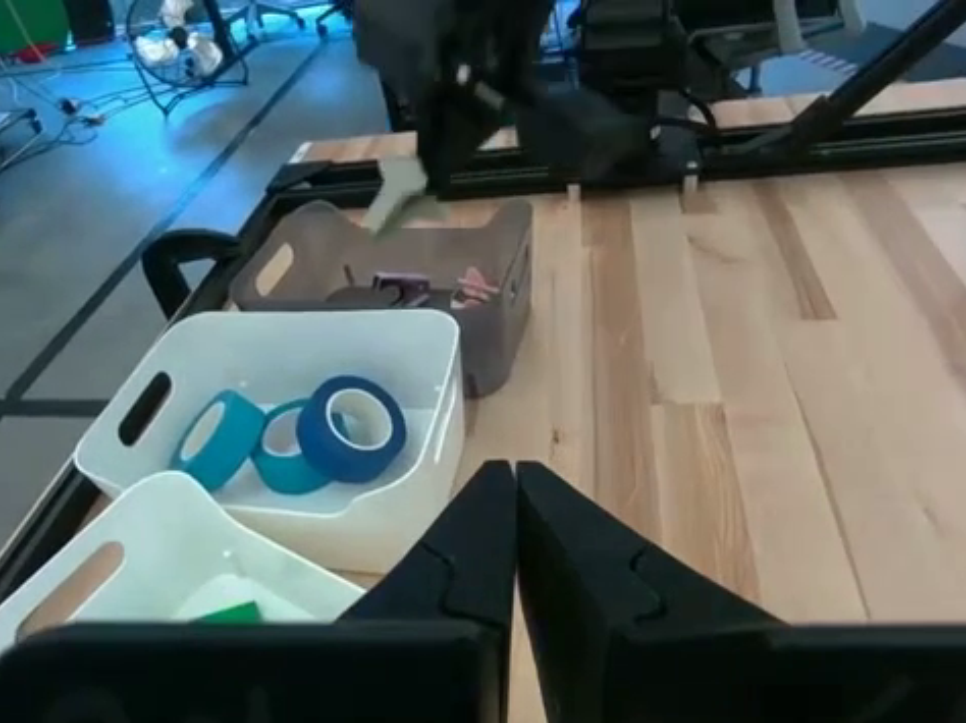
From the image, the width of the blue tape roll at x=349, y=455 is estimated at 6 centimeters.
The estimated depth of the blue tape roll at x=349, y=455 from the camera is 37 centimeters.
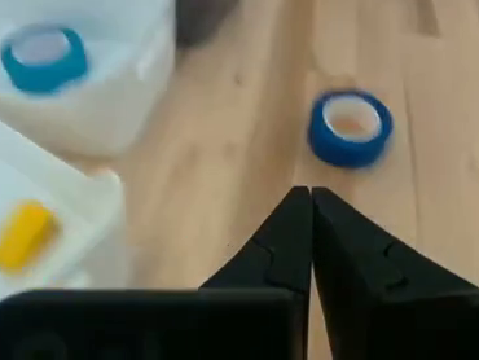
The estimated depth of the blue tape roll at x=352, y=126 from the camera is 31 centimeters.
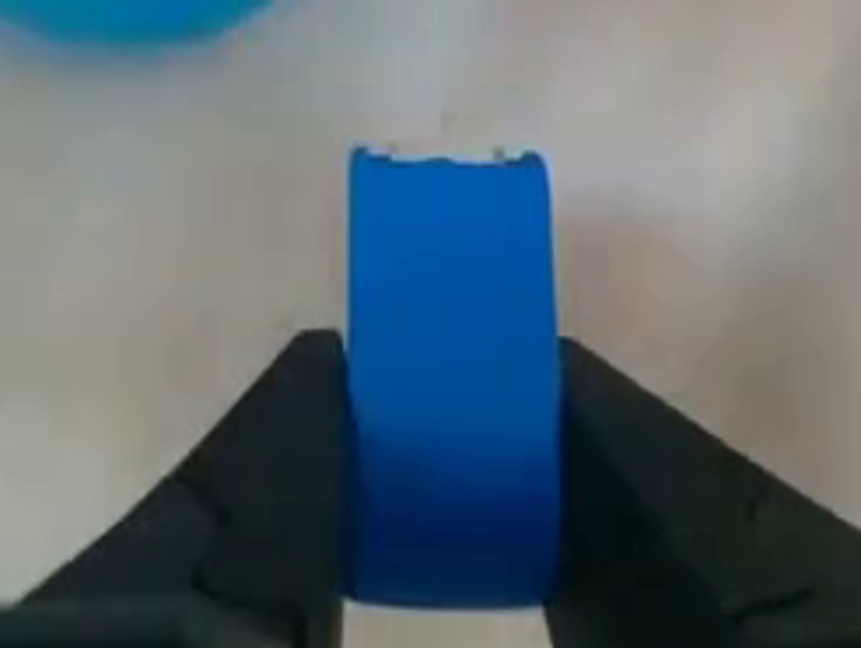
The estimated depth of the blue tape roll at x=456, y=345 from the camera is 9 centimeters.
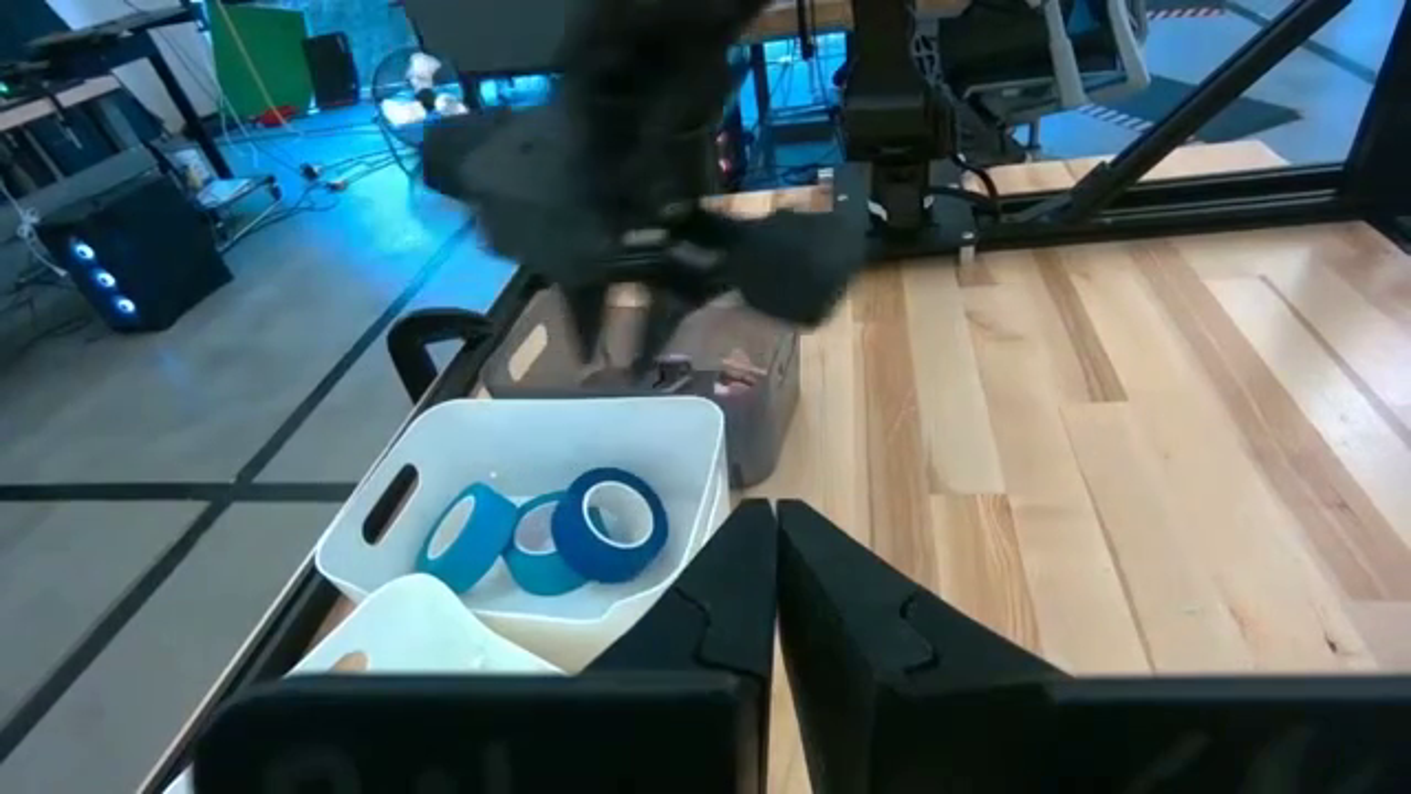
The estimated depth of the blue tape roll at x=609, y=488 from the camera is 40 centimeters.
